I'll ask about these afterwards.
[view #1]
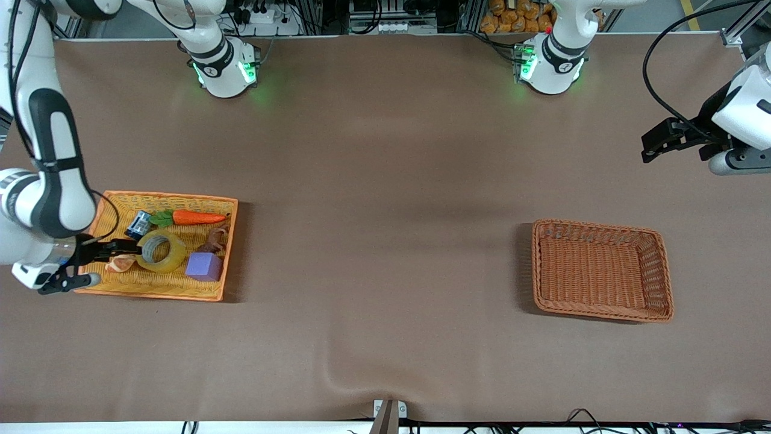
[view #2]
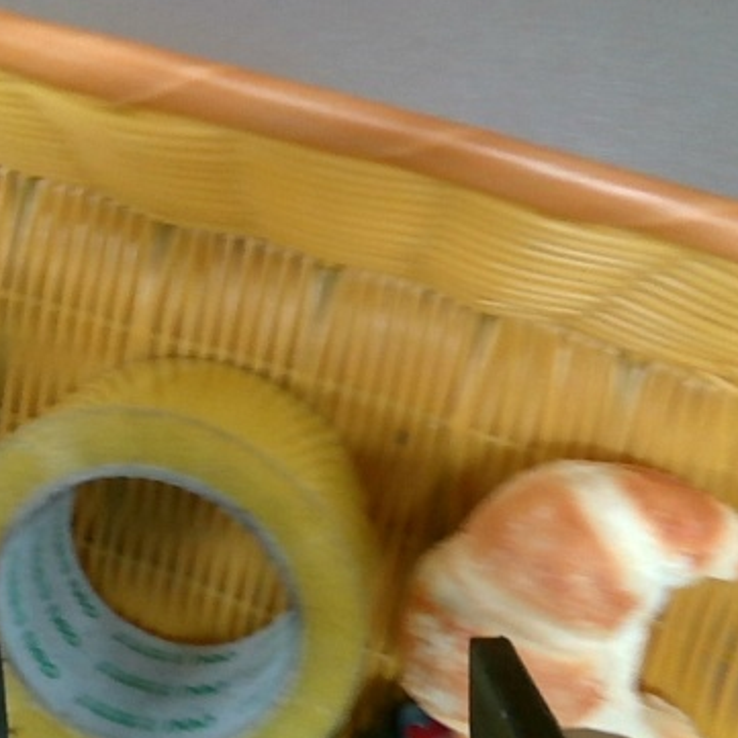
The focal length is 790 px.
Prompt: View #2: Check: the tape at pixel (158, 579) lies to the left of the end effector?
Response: yes

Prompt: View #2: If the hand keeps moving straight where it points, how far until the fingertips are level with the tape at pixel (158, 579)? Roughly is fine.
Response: 8cm

